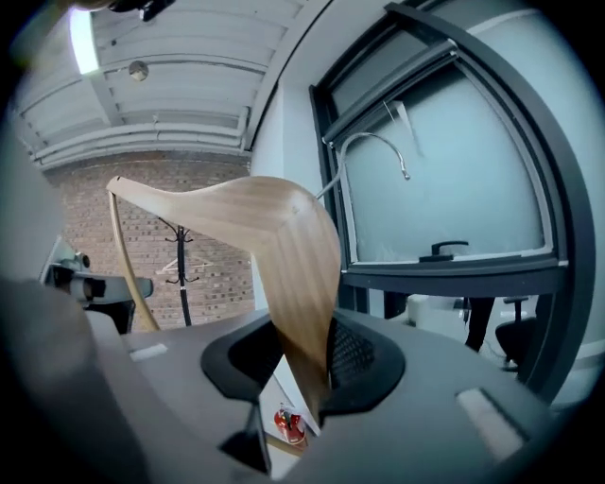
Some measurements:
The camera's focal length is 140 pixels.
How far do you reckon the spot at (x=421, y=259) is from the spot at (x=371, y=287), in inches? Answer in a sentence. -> Going straight from the spot at (x=421, y=259) to the spot at (x=371, y=287) covers 9.2 inches.
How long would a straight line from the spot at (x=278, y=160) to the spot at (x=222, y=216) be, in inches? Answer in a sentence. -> The 3D distance between the spot at (x=278, y=160) and the spot at (x=222, y=216) comes to 30.8 inches.
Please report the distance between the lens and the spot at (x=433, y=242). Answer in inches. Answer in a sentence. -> Measured from the camera, the spot at (x=433, y=242) is 15.9 inches away.
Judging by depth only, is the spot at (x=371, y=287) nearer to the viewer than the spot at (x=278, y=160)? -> Yep
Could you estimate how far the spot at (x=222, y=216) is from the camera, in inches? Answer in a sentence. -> Along the camera's viewing axis, the spot at (x=222, y=216) is 3.6 inches out.
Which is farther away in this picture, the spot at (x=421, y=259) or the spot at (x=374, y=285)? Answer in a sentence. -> Given the spot at (x=421, y=259) and the spot at (x=374, y=285), the farther one from the lens is the spot at (x=374, y=285).
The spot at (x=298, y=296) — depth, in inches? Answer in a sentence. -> The distance between the lens and the spot at (x=298, y=296) is 3.3 inches.
